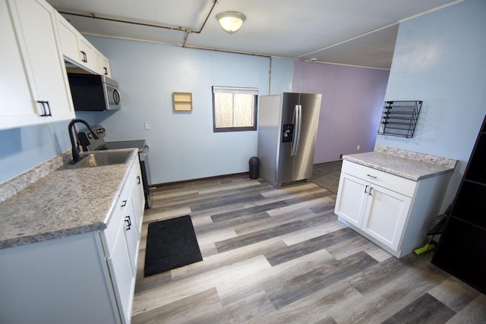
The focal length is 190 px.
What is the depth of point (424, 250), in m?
2.068
